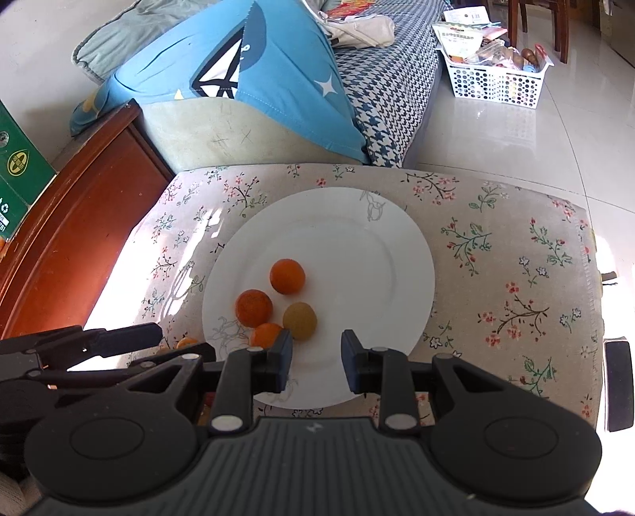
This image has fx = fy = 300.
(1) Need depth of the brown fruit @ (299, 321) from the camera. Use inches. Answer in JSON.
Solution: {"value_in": 8.4}
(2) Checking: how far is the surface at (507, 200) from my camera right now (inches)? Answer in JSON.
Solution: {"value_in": 9.1}
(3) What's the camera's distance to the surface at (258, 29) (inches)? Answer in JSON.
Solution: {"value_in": 8.1}
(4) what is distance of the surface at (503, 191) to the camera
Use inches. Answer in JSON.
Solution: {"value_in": 9.3}
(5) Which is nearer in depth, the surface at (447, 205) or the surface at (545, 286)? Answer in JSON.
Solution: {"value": "surface at (545, 286)"}
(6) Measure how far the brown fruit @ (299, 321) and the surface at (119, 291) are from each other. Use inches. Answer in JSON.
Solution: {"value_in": 11.7}
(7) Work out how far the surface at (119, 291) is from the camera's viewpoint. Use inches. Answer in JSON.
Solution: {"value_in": 13.8}
